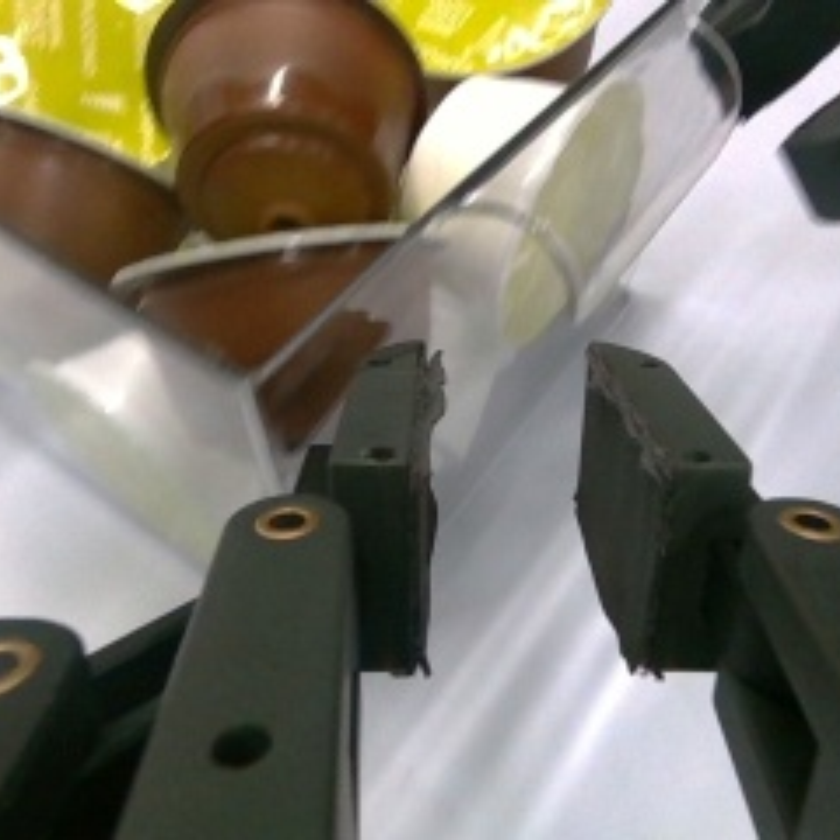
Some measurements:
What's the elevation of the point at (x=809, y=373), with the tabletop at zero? Measured up from the tabletop, the point at (x=809, y=373) is at 0.0 centimeters.
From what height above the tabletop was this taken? The camera is 15.9 centimeters above the tabletop.
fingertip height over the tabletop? The tool tip's height over the tabletop is 6.6 centimeters.
